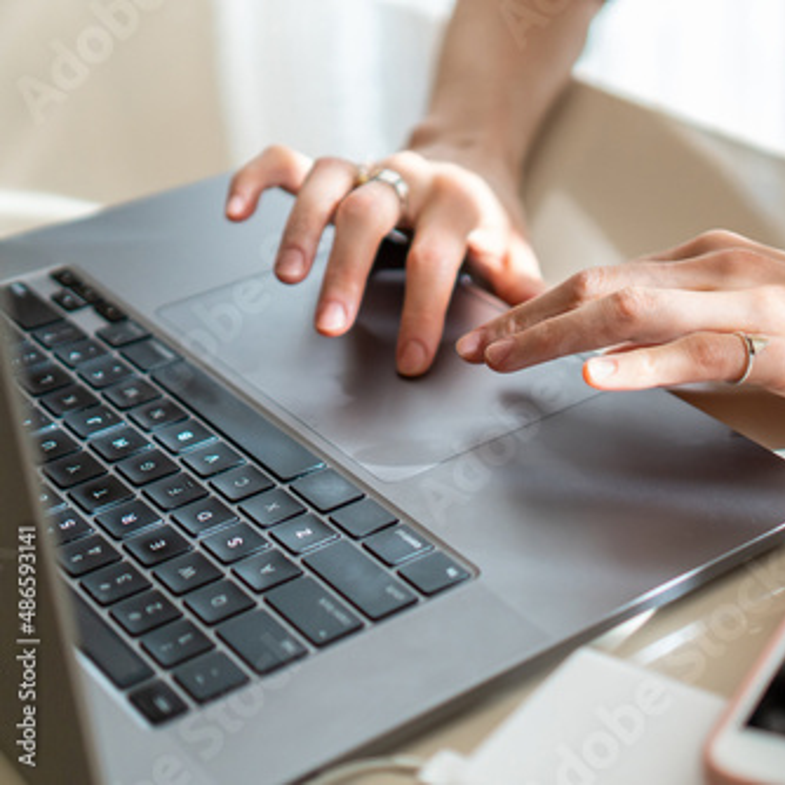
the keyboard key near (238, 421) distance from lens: 0.673 m.
